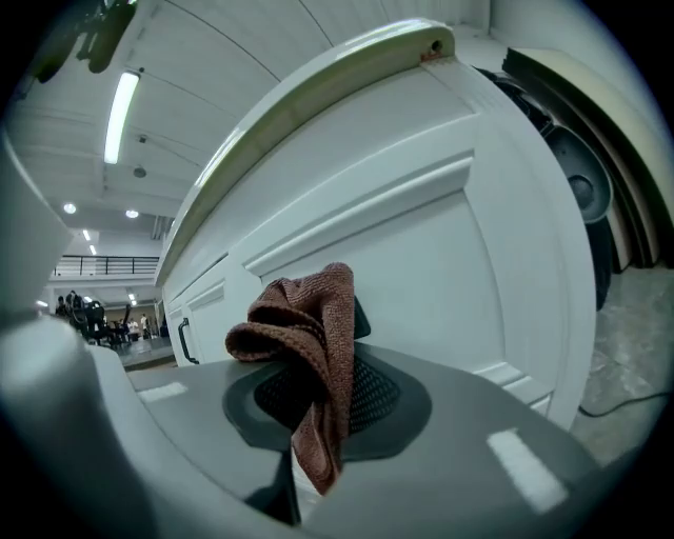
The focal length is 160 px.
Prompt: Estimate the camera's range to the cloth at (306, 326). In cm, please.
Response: 8.3 cm

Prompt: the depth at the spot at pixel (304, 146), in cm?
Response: 14.1 cm

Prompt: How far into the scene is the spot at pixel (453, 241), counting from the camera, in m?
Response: 0.089 m

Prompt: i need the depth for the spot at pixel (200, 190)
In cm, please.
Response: 18.1 cm

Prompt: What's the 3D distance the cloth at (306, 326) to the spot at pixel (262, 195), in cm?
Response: 15.8 cm

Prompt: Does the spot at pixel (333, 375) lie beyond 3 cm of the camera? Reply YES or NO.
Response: YES

